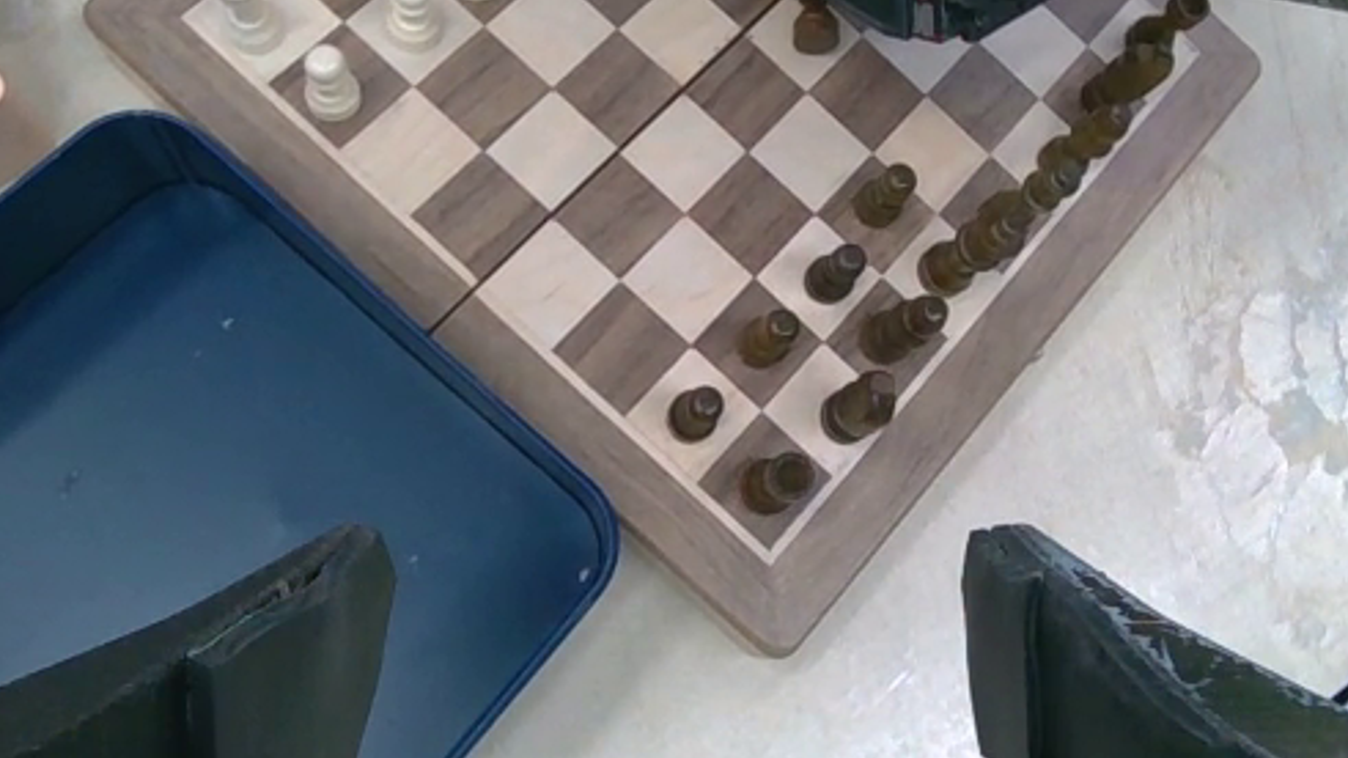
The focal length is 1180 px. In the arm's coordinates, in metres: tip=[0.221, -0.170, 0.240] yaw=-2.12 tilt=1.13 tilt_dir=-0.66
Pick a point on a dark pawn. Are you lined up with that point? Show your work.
Dark pawn: pixel (860, 407)
Spot straight below the gripper: (576, 629)
Gap right in the image ≈ 0.080 m
Gap up in the image ≈ 0.064 m
Image right, in the arm's axes = (cos(yaw), sin(yaw)) = (cos(-2.12), sin(-2.12)) = (-0.522, -0.853)
Image up, in the arm's axes = (-sin(yaw), cos(yaw)) = (0.853, -0.522)
Move = gap right * image right + gap up * image up = 0.080 * (-0.522, -0.853) + 0.064 * (0.853, -0.522) = (0.013, -0.102) m
Goal = tip + move = (0.221, -0.170) + (0.013, -0.102) = (0.234, -0.272) m
Length of the move = sqrt(0.013^2 + (-0.102)^2) = 0.103 m
Lined up (within 0.02 m)? 0.103 >= 0.02, so no
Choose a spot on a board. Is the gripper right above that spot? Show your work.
Board: pixel (594, 168)
Spot straight below the gripper: (576, 629)
Gap right in the image ≈ 0.001 m
Gap up in the image ≈ 0.142 m
Image right, in the arm's axes = (cos(yaw), sin(yaw)) = (cos(-2.12), sin(-2.12)) = (-0.522, -0.853)
Image up, in the arm's axes = (-sin(yaw), cos(yaw)) = (0.853, -0.522)
Move = gap right * image right + gap up * image up = 0.001 * (-0.522, -0.853) + 0.142 * (0.853, -0.522) = (0.121, -0.075) m
Goal = tip + move = (0.221, -0.170) + (0.121, -0.075) = (0.342, -0.245) m
Length of the move = sqrt(0.121^2 + (-0.075)^2) = 0.142 m
Lined up (within 0.02 m)? 0.142 >= 0.02, so no
